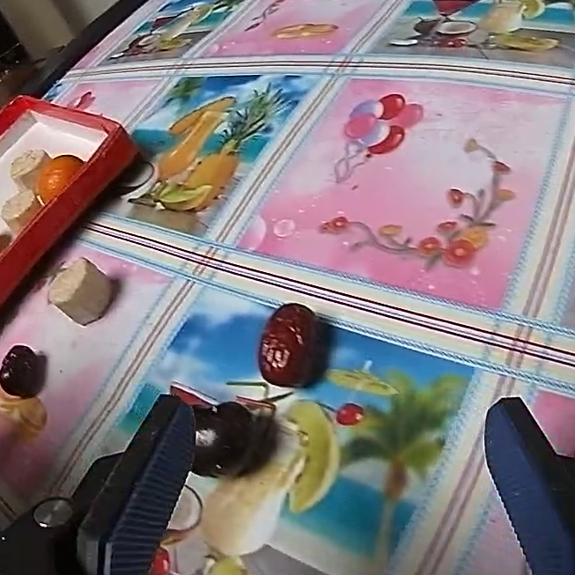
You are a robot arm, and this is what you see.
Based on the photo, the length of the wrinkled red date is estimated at 30 millimetres.
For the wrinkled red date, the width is 20 millimetres.
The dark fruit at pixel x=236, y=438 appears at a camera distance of 171 millimetres.
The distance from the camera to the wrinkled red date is 189 millimetres.
